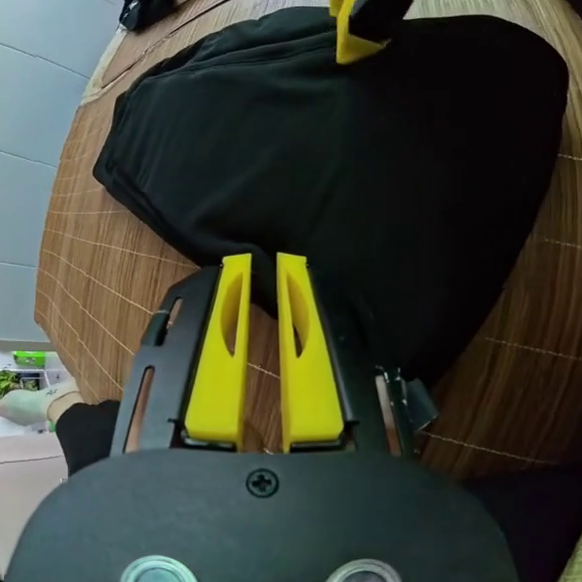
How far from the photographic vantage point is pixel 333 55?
14.5 cm

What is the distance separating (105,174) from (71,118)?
1.35 m

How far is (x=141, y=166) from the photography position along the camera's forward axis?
27.4 centimetres

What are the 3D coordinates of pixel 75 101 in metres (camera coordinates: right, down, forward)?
(-1.184, -1.031, 1.026)

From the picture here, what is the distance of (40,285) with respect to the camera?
27.84 inches

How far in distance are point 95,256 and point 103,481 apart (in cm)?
54.1

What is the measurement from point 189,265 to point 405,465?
0.28 metres

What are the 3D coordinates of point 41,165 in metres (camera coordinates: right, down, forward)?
(-1.309, -0.637, 1.005)

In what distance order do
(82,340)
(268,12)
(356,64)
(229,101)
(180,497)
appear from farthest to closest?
(82,340)
(268,12)
(229,101)
(356,64)
(180,497)

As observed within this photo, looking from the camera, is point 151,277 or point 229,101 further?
point 151,277

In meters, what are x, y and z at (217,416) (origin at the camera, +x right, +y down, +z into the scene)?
(-0.018, 0.032, 0.066)

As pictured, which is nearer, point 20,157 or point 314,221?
point 314,221

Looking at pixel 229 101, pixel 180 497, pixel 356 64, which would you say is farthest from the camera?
pixel 229 101

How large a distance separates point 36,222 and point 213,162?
5.135ft

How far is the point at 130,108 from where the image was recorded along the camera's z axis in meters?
0.30

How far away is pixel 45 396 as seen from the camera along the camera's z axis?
0.44 metres

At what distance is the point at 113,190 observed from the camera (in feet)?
1.17

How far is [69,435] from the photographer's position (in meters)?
0.33

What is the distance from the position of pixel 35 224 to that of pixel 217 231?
1.58m

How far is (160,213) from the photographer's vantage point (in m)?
0.25

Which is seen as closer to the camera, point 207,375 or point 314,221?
point 207,375

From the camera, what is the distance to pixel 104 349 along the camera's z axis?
402 mm

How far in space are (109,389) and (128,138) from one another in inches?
15.28
